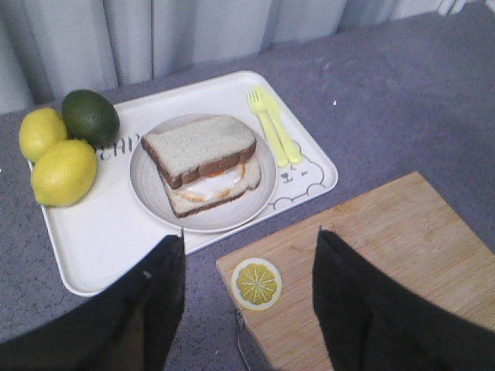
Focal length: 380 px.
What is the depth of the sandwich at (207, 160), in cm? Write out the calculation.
Physical span: about 12.8 cm
Edge pixels: (160, 177), (255, 145)
Span in pixels = sqrt((255 - 160)^2 + (177 - 145)^2) = 100 px
Distance = focal length * physical span / span in pixels = 380 * 12.8 / 100 = 48.6 cm
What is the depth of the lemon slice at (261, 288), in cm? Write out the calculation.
Physical span: about 5.7 cm
Edge pixels: (237, 265), (275, 302)
Span in pixels = sqrt((275 - 237)^2 + (302 - 265)^2) = 53 px
Distance = focal length * physical span / span in pixels = 380 * 5.7 / 53 = 40.9 cm
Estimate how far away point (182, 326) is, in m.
0.403
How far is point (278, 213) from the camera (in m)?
0.495
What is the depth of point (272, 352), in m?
0.384
